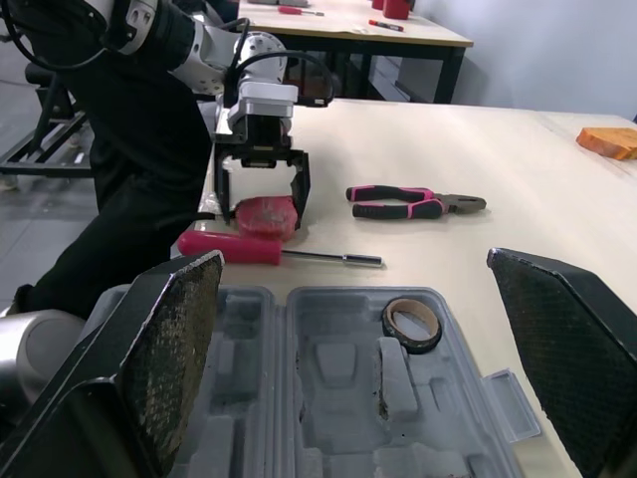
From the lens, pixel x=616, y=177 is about 56 centimeters away.
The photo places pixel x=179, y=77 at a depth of 39 centimeters.
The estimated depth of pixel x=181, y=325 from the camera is 7 centimeters.
